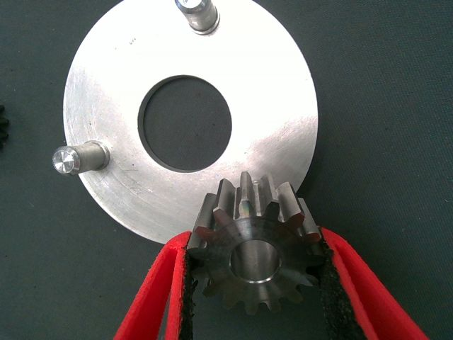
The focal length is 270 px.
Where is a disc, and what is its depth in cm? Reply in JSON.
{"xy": [142, 45], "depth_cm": 13.4}
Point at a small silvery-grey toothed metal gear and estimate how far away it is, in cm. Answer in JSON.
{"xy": [255, 237], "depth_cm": 7.9}
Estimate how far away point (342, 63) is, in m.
0.133
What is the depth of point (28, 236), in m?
0.169
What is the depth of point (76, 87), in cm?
14.1
